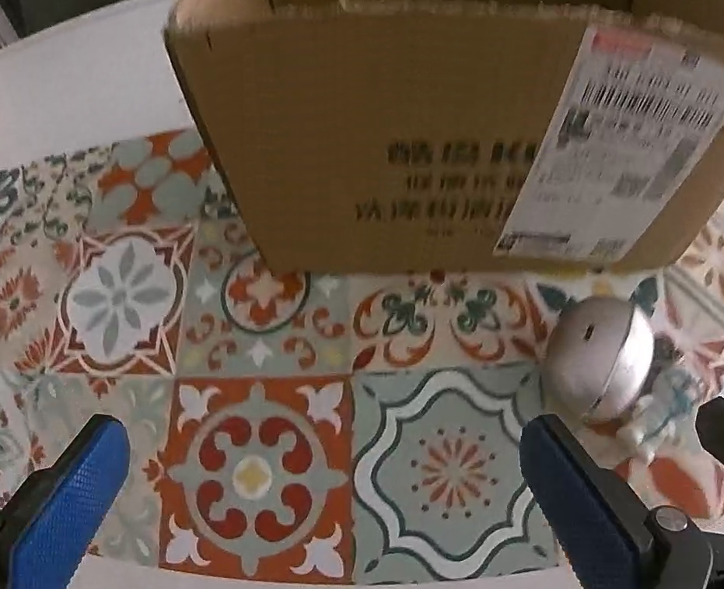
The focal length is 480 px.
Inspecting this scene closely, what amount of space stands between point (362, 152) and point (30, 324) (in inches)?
9.51

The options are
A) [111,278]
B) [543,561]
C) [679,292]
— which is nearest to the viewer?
[543,561]

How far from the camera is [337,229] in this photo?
0.218m

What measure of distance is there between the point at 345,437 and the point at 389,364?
4.1 centimetres

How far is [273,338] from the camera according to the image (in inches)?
9.57

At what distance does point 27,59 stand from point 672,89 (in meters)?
0.665

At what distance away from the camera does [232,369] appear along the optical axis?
237 millimetres

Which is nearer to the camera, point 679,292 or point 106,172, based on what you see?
point 679,292

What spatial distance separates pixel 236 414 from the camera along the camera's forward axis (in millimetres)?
225

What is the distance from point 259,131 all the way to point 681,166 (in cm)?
17.4

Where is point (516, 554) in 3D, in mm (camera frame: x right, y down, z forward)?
(71, 116, 184)

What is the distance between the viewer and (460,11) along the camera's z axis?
0.120 meters

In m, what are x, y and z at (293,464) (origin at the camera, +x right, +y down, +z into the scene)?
(-0.031, 0.079, 0.212)

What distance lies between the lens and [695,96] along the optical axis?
13.2cm

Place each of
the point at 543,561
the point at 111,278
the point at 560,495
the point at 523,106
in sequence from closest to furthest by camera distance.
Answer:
the point at 560,495, the point at 523,106, the point at 543,561, the point at 111,278

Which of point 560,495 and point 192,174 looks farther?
point 192,174

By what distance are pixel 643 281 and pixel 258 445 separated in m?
0.226

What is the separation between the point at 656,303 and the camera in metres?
0.233

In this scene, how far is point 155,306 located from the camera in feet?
0.846

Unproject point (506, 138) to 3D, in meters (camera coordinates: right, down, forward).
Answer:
(0.055, -0.057, 0.166)

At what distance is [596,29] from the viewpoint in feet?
0.392

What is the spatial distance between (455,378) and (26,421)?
0.813ft

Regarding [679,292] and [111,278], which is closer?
[679,292]
